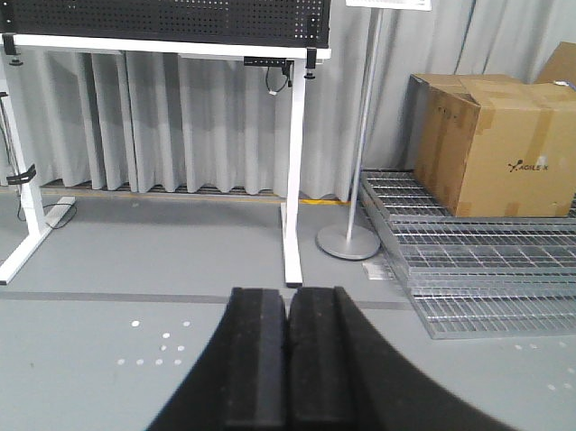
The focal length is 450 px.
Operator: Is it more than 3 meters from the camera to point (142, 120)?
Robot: No
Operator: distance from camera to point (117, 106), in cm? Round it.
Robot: Roughly 208 centimeters
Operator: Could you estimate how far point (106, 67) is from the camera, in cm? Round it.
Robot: Roughly 199 centimeters
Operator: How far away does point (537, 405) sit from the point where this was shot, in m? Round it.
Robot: Roughly 1.24 meters
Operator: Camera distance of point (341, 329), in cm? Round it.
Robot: Roughly 10 centimeters
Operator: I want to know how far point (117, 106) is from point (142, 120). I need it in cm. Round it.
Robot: Roughly 13 centimeters
